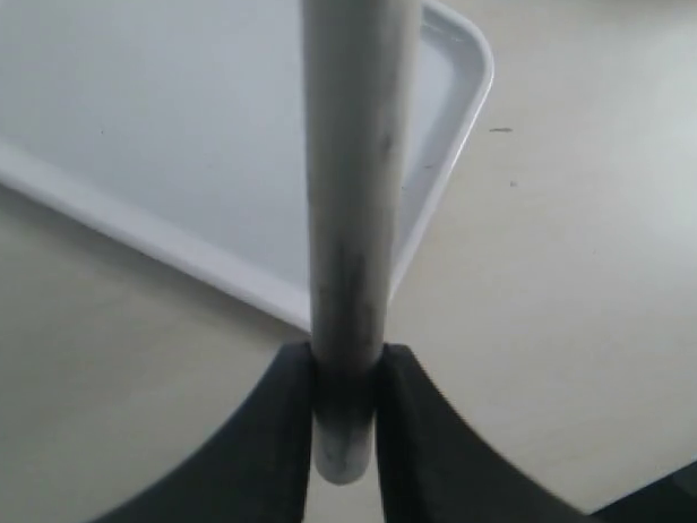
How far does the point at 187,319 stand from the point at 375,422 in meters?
0.182

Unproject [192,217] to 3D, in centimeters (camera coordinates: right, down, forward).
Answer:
(-7.9, -2.2, 28.1)

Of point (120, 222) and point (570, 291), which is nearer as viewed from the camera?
point (120, 222)

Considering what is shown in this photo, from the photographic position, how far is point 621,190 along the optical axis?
33.3 cm

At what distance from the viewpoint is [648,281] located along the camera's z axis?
1.089 feet

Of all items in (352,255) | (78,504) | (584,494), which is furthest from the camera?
(584,494)

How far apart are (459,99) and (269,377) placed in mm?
252

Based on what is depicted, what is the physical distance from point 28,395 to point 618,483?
1.008 ft

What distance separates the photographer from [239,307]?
0.927 feet

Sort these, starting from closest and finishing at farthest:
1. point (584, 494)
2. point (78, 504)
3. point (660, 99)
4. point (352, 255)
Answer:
1. point (352, 255)
2. point (78, 504)
3. point (584, 494)
4. point (660, 99)

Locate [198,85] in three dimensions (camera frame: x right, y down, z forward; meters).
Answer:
(-0.078, -0.092, 0.287)

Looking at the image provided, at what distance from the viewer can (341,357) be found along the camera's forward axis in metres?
0.104

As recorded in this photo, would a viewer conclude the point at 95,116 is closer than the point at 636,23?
Yes

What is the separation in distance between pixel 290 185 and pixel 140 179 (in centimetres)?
7.4

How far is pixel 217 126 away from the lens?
287 millimetres

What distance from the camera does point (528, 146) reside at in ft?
1.059

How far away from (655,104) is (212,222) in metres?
0.275

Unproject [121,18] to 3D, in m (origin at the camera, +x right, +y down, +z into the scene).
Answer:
(-0.116, -0.124, 0.282)

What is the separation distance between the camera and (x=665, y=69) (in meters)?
0.345

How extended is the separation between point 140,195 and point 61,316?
0.222 ft

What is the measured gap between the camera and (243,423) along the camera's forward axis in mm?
84

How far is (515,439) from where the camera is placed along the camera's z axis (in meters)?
0.307

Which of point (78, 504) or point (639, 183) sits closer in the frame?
point (78, 504)
